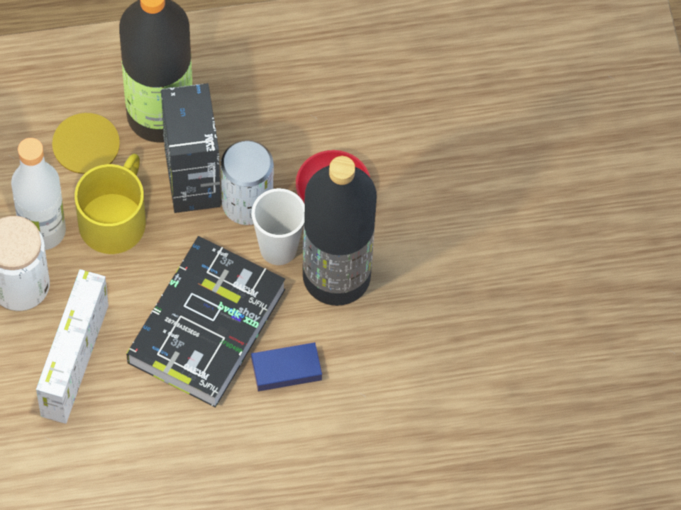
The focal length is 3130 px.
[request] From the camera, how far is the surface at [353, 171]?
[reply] ~12.2ft
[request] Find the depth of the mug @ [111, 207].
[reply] ~13.3ft
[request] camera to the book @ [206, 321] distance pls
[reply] ~13.0ft
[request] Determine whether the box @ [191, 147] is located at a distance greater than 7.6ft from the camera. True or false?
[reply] true
